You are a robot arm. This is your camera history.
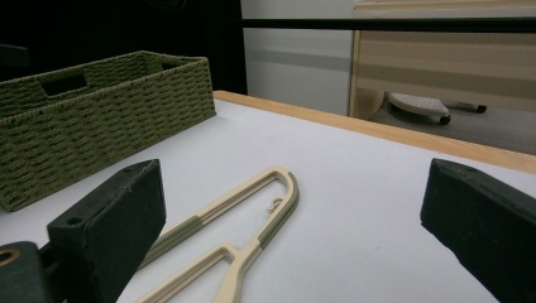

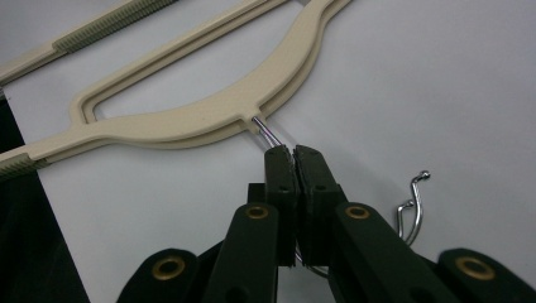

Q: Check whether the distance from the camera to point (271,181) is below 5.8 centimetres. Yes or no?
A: no
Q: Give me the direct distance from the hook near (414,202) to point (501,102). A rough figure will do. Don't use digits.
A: six centimetres
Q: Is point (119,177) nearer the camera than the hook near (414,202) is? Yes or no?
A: no
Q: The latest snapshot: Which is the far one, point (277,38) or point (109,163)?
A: point (277,38)
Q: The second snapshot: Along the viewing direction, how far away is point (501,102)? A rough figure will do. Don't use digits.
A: twelve centimetres
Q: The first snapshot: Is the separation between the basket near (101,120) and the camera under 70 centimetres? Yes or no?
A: yes
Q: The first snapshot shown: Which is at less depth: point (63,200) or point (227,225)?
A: point (227,225)
